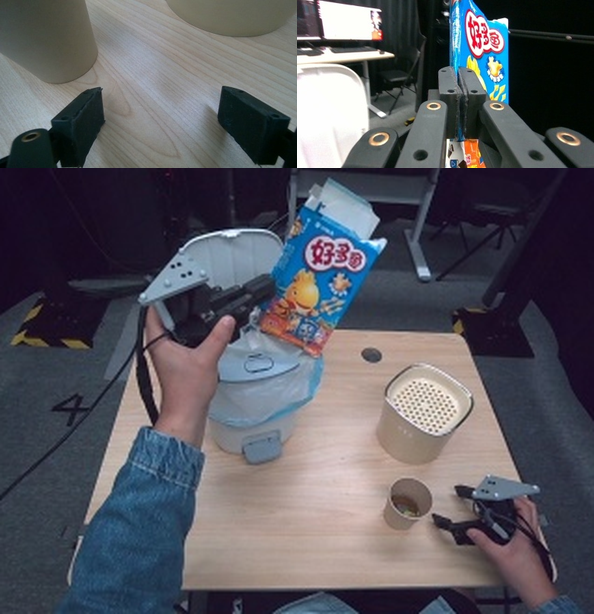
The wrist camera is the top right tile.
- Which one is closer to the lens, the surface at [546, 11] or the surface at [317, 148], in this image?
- The surface at [317, 148].
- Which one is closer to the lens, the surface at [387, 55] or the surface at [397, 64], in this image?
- The surface at [387, 55].
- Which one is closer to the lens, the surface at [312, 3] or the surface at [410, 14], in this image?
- The surface at [312, 3].
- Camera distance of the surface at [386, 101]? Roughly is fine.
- 2.3 m.
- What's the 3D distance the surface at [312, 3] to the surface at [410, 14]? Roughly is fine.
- 1.2 m.
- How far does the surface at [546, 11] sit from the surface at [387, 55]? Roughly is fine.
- 1.4 m.
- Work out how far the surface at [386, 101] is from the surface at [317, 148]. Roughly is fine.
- 2.2 m.
